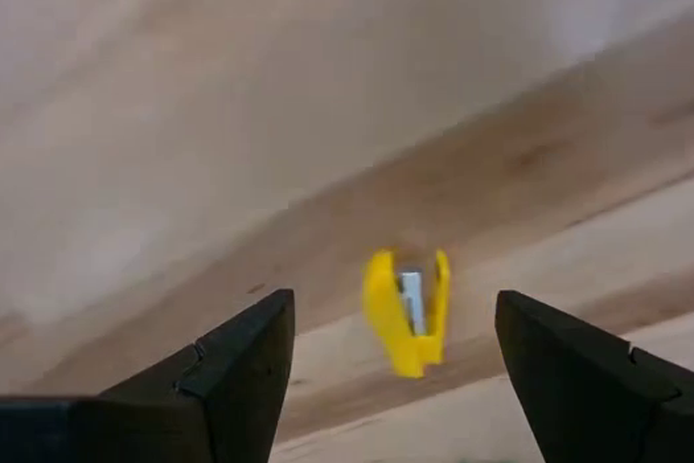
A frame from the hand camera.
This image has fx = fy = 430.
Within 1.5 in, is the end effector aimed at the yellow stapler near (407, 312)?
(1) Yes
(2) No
1

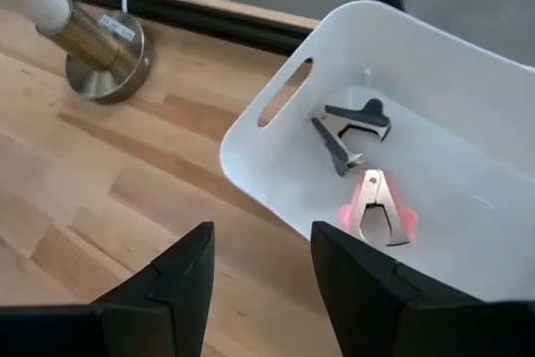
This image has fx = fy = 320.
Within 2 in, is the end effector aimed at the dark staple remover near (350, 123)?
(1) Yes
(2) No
2

